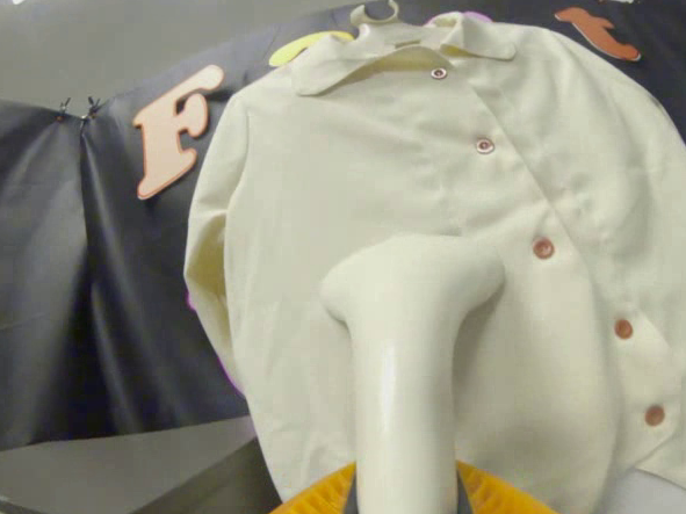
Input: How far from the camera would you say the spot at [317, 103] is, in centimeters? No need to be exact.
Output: 32 cm
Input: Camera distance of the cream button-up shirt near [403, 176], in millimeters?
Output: 273 mm
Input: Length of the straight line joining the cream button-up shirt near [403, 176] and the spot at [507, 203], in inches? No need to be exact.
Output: 3 in
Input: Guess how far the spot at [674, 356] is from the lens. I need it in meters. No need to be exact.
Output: 0.18 m
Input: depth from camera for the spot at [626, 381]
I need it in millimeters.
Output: 182 mm
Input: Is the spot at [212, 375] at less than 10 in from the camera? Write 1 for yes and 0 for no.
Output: 0
